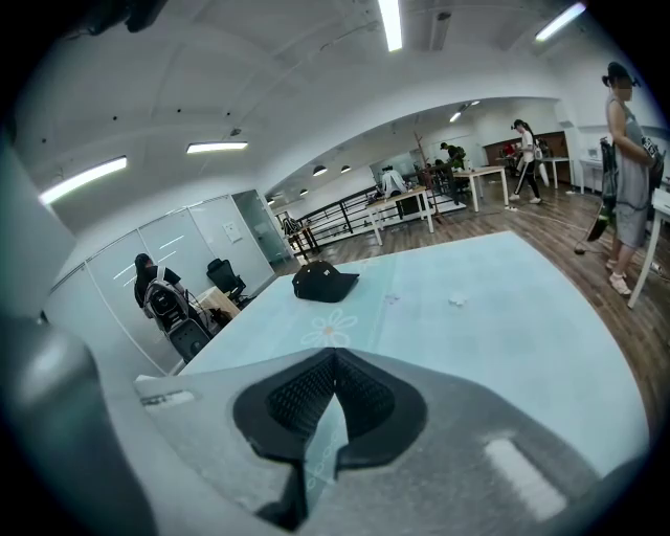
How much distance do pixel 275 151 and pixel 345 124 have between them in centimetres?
183.0

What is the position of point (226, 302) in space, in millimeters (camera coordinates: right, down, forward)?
(-1644, 488, 2042)

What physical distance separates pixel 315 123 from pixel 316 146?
520 mm

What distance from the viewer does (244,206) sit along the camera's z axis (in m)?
3.876

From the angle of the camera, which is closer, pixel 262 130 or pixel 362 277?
pixel 362 277

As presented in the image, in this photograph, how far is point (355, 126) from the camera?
100.29 inches

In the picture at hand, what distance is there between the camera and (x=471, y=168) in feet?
7.044

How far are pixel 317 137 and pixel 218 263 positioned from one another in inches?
131.83

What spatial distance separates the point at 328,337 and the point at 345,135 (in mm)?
3756

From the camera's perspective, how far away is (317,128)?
2748mm

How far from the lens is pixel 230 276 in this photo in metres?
2.662

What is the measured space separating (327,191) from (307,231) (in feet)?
6.851

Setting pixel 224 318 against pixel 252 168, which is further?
pixel 252 168

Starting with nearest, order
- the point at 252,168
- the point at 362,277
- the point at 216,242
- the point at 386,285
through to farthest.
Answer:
the point at 386,285
the point at 362,277
the point at 216,242
the point at 252,168

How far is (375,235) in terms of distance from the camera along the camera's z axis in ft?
10.947

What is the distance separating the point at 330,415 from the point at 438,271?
436mm

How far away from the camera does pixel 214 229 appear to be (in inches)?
109.95

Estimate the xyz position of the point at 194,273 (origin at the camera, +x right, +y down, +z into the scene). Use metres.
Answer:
(-2.692, 0.086, 2.372)

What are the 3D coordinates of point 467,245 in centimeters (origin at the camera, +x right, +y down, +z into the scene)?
(44.7, -8.2, 45.2)

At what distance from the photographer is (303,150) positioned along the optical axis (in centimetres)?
310.3

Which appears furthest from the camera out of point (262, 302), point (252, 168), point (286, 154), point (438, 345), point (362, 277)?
point (252, 168)

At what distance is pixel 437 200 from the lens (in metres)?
3.330

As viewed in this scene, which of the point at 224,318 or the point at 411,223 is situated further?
the point at 411,223
